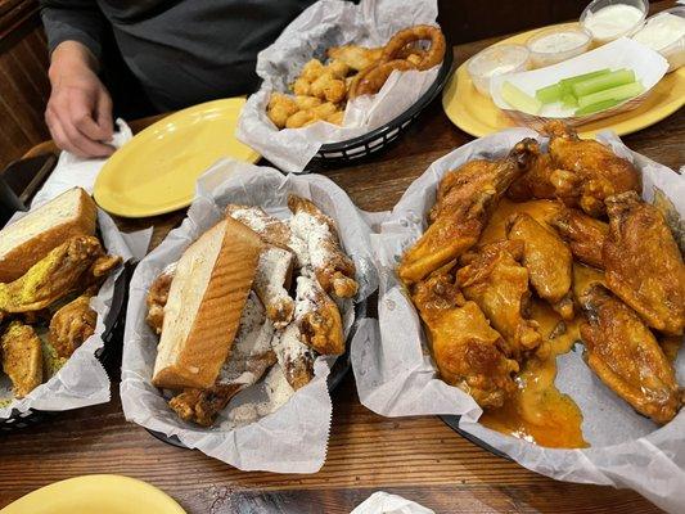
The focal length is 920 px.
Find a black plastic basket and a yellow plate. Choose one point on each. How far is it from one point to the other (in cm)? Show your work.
Black plastic basket: pixel (333, 375), depth: about 59.7 cm
Yellow plate: pixel (494, 120), depth: about 75.9 cm
Gap across the image: about 23.0 cm
Depth gap = 75.9 - 59.7 = 16.2 cm
Distance = sqrt(gap across the image^2 + depth gap^2) = sqrt(23.0^2 + 16.2^2) = 28.1 cm
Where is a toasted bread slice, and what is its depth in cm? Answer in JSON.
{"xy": [206, 306], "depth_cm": 60.3}
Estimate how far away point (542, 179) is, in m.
0.64
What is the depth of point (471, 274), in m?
0.60
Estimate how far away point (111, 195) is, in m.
0.87
